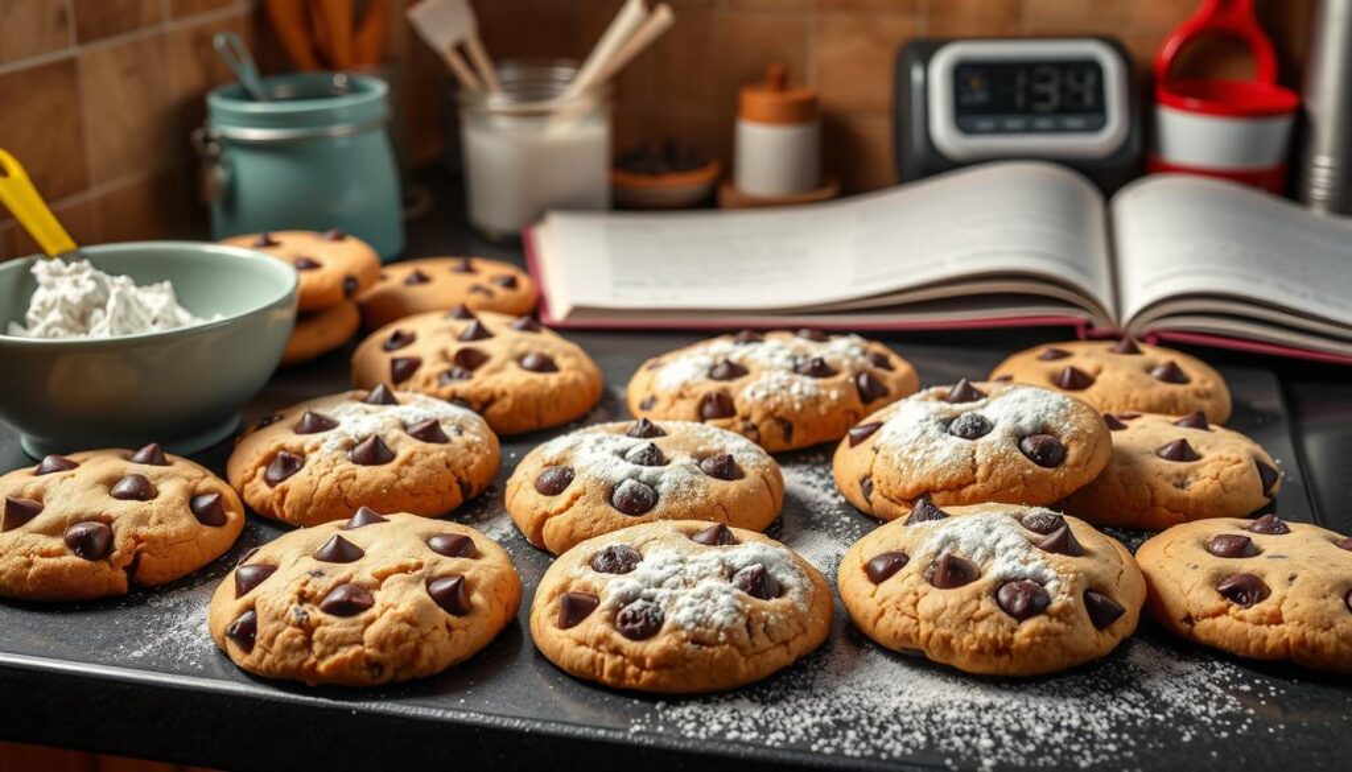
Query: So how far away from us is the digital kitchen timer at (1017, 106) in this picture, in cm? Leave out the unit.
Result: 86.5
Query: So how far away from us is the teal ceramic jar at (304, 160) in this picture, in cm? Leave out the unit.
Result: 80.1
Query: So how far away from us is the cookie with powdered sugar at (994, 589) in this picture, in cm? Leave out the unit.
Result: 58.4
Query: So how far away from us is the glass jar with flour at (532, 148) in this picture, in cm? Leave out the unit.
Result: 86.2
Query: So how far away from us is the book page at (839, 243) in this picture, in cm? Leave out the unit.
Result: 82.4
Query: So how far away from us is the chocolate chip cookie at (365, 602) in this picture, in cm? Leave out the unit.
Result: 58.2
